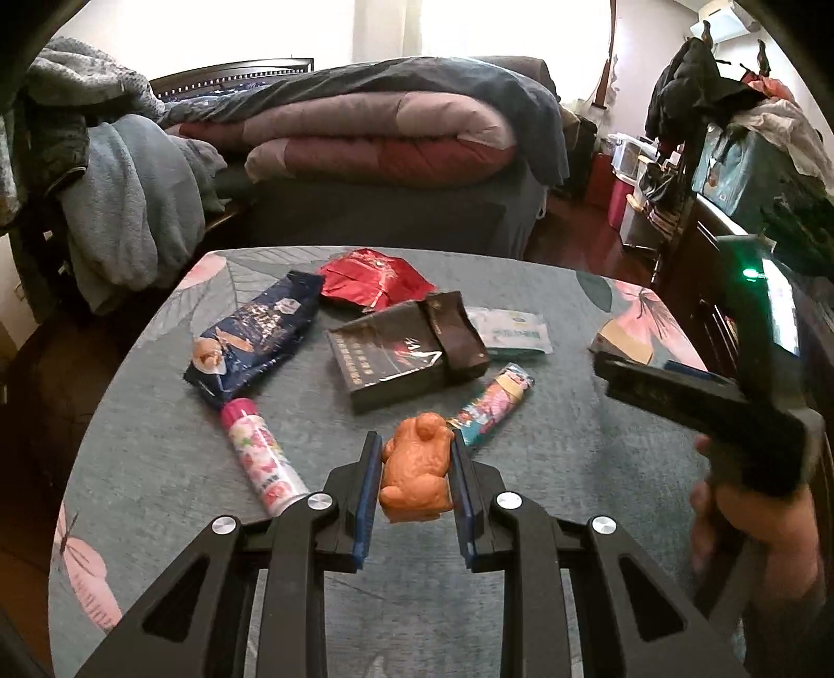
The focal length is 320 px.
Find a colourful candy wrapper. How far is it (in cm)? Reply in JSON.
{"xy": [493, 404], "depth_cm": 18.2}
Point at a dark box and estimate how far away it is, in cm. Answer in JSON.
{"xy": [396, 358], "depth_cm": 18.8}
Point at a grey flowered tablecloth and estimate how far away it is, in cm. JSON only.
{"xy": [548, 496], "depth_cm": 15.4}
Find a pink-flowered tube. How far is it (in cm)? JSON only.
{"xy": [261, 459], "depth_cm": 13.7}
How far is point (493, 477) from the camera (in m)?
0.088
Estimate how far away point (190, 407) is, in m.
0.176
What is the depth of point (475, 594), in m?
0.118
